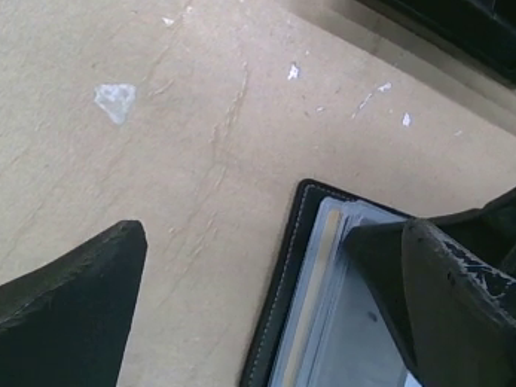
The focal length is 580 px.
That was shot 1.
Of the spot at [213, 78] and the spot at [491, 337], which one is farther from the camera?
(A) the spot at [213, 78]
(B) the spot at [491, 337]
A

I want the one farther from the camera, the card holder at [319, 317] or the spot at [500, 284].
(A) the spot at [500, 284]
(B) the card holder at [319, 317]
B

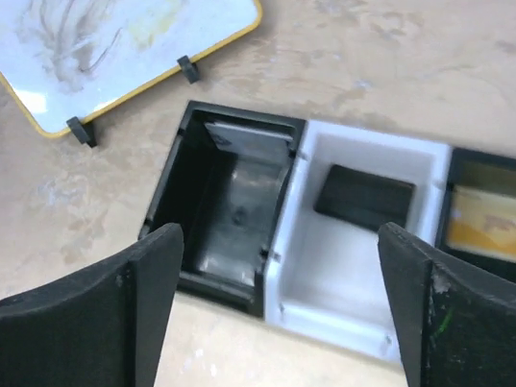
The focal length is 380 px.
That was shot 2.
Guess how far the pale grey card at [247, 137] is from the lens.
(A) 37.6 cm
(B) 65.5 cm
A

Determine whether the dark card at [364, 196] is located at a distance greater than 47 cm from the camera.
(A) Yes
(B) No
B

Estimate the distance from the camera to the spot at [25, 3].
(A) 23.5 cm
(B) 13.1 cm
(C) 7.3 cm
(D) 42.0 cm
D

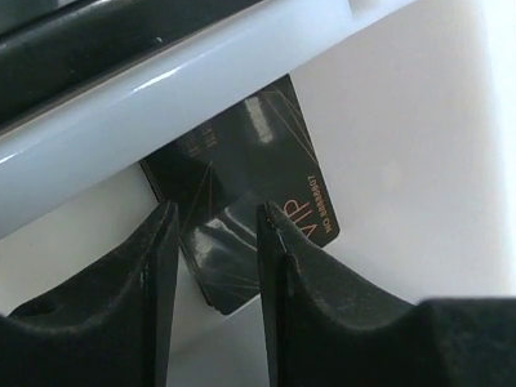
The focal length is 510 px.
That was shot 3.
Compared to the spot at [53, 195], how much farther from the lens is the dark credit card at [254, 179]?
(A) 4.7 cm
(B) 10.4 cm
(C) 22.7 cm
B

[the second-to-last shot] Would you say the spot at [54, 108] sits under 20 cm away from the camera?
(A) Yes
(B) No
B

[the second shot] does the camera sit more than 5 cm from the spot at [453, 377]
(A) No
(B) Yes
B

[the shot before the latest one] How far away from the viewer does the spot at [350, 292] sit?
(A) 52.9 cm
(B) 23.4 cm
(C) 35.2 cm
C

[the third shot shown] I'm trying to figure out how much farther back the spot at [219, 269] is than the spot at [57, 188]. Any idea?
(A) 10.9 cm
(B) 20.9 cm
A

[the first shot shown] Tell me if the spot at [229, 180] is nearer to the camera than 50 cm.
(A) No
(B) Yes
B

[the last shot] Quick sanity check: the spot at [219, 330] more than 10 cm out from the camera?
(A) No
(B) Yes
B

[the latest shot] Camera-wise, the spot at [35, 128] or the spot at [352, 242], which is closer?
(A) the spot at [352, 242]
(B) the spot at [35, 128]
B

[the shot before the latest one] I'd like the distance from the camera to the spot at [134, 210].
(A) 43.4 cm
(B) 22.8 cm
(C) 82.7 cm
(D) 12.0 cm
A

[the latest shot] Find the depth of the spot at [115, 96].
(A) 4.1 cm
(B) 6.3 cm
B

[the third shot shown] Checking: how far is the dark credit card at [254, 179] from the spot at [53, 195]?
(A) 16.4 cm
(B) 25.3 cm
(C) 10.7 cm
C

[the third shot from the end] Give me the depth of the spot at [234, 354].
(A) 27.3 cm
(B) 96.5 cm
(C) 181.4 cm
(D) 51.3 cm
A

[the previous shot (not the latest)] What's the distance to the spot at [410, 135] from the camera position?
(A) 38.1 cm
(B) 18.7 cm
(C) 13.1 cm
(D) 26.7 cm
A

